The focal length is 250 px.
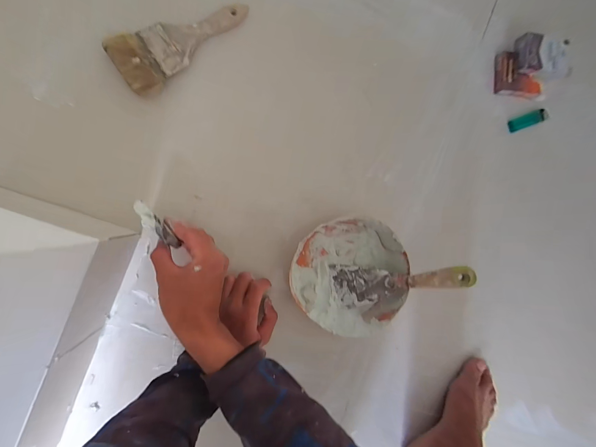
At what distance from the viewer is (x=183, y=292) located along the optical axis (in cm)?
28.0

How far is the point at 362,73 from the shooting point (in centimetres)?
40.9

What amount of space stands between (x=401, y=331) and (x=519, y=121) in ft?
1.430

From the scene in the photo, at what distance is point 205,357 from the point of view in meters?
0.266

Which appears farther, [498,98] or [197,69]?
[498,98]

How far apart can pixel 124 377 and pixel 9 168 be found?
0.317 metres

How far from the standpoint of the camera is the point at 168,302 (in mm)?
278

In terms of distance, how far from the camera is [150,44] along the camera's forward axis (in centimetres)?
33.2

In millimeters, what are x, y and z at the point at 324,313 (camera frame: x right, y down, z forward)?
(40, 135, 376)

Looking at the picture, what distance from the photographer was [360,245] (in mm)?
407

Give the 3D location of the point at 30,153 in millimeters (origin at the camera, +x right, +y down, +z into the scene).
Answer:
(-350, -92, 328)

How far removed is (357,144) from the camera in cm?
41.8

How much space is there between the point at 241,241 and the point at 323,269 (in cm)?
14.6

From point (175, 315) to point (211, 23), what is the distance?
1.266 ft

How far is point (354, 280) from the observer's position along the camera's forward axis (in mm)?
389

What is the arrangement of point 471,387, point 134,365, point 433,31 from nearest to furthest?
point 134,365
point 471,387
point 433,31

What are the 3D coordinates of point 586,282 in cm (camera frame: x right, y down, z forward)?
(47.2, 9.7, 41.1)

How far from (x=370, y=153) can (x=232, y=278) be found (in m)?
0.293

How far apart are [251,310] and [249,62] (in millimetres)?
370

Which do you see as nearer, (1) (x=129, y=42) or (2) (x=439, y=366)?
(1) (x=129, y=42)

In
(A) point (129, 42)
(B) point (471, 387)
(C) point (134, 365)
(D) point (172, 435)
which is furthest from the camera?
(B) point (471, 387)

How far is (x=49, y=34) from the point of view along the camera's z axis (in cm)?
33.0
